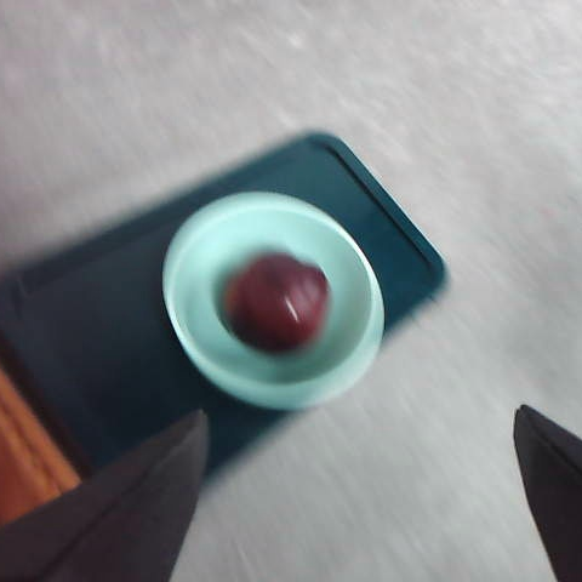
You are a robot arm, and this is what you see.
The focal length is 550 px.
What depth would a depth sensor at the camera report for the bowl? Use centimeters. Format: JSON
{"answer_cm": 34.4}
What's the bowl's width? Use centimeters. Format: JSON
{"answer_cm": 12.1}
Please work out how wide the red apple is. Use centimeters. Format: JSON
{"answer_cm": 6.3}
